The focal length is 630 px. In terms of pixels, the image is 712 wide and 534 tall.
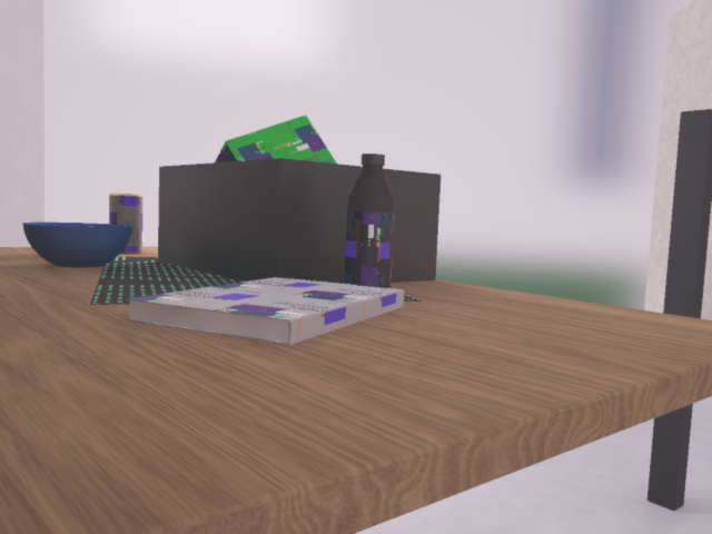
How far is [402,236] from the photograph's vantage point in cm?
96.4

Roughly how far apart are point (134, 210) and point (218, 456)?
1096 mm

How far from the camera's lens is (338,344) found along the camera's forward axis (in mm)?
510

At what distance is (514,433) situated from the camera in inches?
13.17

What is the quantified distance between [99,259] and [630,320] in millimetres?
764

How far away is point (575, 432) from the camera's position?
1.230 ft

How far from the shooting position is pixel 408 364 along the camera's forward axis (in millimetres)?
453

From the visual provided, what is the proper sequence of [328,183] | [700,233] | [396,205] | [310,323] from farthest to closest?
[700,233] > [396,205] > [328,183] > [310,323]

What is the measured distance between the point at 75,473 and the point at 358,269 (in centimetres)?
54.5

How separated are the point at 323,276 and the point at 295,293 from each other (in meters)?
0.226

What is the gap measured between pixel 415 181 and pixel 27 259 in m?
0.675

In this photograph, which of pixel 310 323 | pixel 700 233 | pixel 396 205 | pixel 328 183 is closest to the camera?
pixel 310 323

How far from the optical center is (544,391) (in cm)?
39.8

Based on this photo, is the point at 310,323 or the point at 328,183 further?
the point at 328,183

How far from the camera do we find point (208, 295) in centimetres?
60.9

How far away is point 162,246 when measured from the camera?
3.665 ft

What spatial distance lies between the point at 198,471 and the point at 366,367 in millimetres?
195

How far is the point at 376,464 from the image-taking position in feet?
0.896

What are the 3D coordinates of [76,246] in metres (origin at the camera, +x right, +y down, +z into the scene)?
(-0.420, -0.031, 0.949)

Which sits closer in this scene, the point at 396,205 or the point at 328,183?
the point at 328,183

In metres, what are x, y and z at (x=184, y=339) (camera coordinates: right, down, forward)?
(-0.137, 0.058, 0.502)

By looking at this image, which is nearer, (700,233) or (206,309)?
(206,309)

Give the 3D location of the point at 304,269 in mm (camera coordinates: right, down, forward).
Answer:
(-70, 4, 854)
